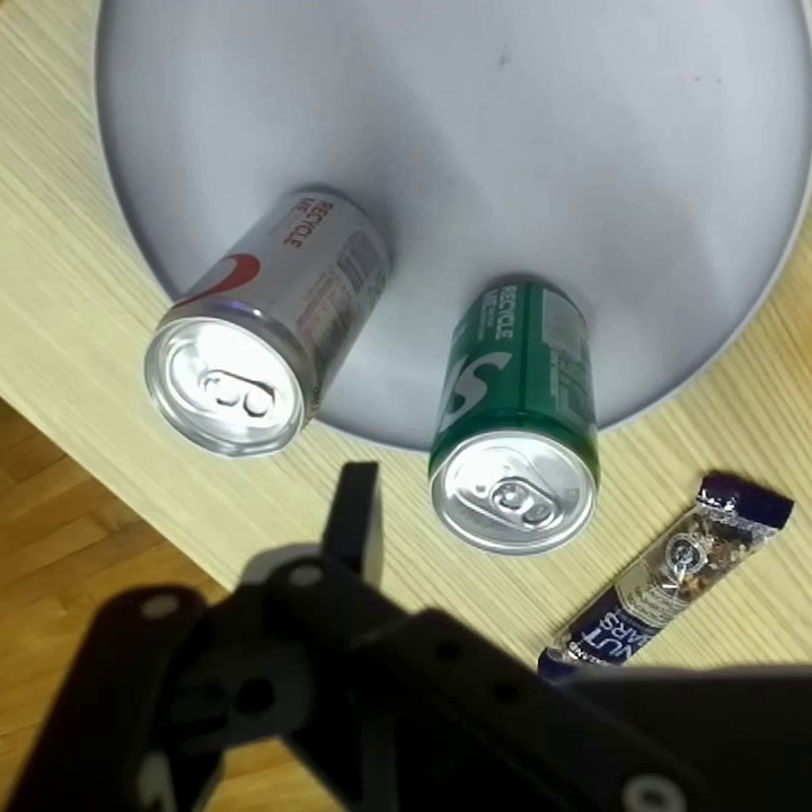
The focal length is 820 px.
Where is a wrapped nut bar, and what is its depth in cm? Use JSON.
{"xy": [667, 574], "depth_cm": 39.4}
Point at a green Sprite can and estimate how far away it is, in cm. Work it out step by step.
Pixel: (518, 406)
Edges: (438, 417), (594, 417)
Span in pixels = 594 - 438 = 156 px
Physical span ≈ 5.2 cm
Depth = focal length * physical span / span in pixels = 820 * 5.2 / 156 = 27.3 cm
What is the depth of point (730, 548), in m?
0.381
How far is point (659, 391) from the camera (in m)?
0.346
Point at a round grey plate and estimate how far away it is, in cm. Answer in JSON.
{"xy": [600, 135], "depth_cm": 30.0}
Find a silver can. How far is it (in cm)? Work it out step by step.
Pixel: (284, 316)
Edges: (214, 265), (331, 382)
Span in pixels = sqrt((331 - 214)^2 + (382 - 265)^2) = 165 px
Physical span ≈ 5.3 cm
Depth = focal length * physical span / span in pixels = 820 * 5.3 / 165 = 26.3 cm
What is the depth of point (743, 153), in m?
0.294
